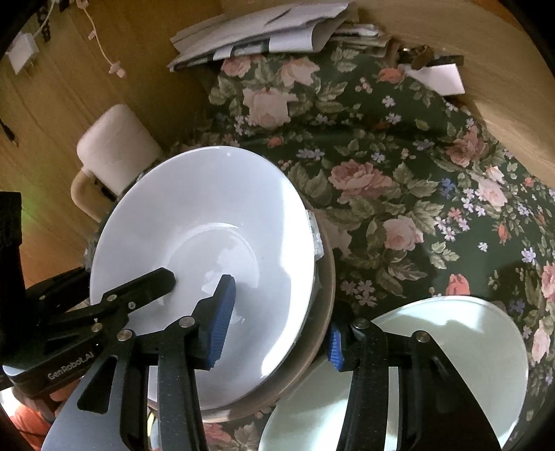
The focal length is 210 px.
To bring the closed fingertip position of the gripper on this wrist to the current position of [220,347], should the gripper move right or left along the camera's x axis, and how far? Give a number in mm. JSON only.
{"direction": "left", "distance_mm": 22}

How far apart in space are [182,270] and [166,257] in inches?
0.75

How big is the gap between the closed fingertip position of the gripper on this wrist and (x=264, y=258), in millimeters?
22

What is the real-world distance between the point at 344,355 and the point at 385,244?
0.111 metres

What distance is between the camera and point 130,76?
172 mm

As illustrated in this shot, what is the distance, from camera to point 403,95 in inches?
5.20

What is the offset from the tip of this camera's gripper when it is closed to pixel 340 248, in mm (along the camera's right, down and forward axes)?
(52, -22, 29)

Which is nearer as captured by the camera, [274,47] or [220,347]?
[220,347]

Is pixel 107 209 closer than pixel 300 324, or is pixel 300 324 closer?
pixel 300 324

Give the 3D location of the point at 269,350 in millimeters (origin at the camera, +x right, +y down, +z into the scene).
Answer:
(-1, 44, 69)

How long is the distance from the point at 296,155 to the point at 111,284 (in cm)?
20.7

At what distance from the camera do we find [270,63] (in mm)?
154

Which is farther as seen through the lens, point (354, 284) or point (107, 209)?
point (107, 209)

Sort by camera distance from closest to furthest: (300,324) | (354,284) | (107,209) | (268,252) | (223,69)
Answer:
1. (300,324)
2. (268,252)
3. (354,284)
4. (223,69)
5. (107,209)

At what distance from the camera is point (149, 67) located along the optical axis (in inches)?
7.31

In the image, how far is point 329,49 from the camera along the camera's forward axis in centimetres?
12.9

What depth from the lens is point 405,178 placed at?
0.170m

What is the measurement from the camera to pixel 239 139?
0.249 meters

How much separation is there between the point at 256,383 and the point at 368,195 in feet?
0.546

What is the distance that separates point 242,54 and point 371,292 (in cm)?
22.6

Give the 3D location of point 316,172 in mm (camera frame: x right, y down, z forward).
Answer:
(44, -55, 199)

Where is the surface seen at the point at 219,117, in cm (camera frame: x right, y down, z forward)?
(-6.3, -13.6, 23.0)

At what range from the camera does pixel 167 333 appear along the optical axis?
6.7cm

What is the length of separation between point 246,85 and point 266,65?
0.103 ft

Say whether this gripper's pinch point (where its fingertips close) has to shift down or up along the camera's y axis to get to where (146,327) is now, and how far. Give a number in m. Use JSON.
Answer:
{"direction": "down", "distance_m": 0.032}

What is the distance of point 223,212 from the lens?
144mm

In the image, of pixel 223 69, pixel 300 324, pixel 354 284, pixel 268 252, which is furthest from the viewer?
pixel 223 69
